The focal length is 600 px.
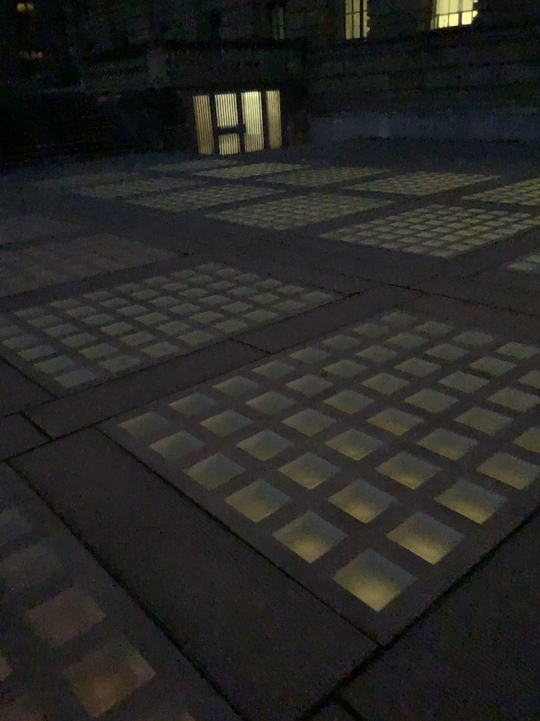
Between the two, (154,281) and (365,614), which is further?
(154,281)

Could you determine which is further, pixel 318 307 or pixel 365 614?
pixel 318 307

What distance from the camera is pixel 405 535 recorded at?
1.96 metres

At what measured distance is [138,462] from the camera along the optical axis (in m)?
2.44

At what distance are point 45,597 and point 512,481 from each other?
1624mm

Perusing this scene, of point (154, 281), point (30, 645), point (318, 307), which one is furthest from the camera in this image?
point (154, 281)

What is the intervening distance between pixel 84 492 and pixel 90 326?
6.27ft

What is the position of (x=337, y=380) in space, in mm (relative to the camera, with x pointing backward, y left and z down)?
(-3057, -351, 141)

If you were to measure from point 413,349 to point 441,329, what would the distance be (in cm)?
36

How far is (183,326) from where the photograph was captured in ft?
12.8

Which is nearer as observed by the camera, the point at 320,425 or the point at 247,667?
the point at 247,667

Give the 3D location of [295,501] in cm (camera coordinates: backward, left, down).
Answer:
(-216, -10, 54)

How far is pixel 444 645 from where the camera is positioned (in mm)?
1563

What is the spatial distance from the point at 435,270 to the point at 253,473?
2.96 m

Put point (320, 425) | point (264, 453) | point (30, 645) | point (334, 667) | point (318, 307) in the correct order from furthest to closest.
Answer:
point (318, 307), point (320, 425), point (264, 453), point (30, 645), point (334, 667)

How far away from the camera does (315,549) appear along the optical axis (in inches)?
75.9

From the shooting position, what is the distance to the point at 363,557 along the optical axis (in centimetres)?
188

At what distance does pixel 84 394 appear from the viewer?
120 inches

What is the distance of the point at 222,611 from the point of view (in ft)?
5.58

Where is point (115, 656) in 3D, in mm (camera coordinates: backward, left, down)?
(-1604, 411, 812)

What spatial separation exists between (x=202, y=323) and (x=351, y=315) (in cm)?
98

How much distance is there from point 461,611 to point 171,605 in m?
0.82

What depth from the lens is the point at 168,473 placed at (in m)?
2.35
